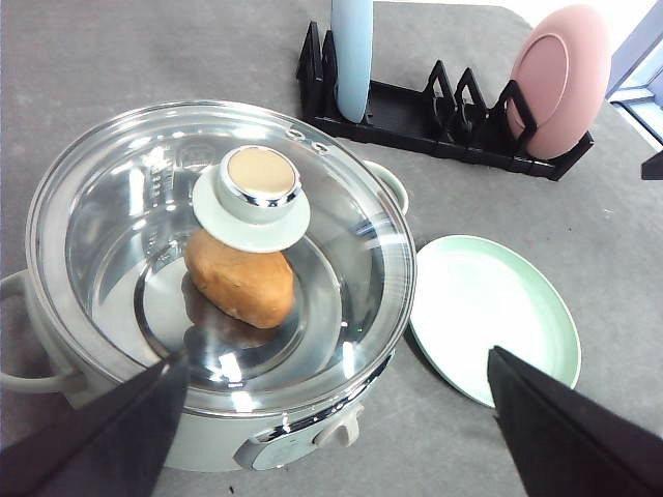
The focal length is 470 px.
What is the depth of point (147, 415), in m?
0.102
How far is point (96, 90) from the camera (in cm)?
53.4
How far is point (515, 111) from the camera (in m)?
0.688
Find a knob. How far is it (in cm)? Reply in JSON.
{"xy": [254, 192], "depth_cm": 26.0}
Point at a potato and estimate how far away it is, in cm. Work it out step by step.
Location: (240, 281)
Endpoints: (187, 266), (293, 297)
Apparent span = √((293 − 187)² + (297 − 266)²) = 110 px
True span ≈ 8.4 cm
Distance = focal length × true span / apparent span = 470 × 8.4 / 110 = 35.9 cm
